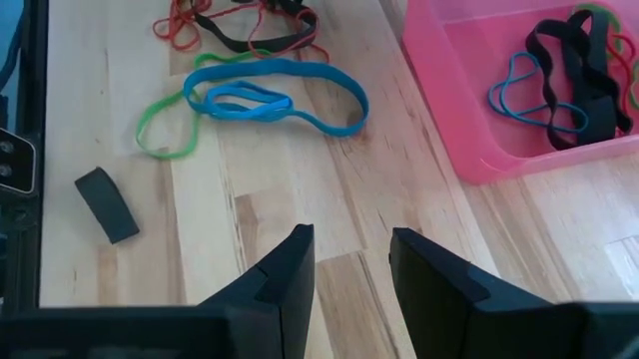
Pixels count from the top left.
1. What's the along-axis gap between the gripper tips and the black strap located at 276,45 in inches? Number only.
8.8
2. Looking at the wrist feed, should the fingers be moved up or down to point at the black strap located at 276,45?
up
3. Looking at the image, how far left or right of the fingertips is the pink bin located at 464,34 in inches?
5.0 right
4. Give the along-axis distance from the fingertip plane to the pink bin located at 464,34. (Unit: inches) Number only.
9.9
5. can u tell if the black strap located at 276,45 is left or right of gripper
left
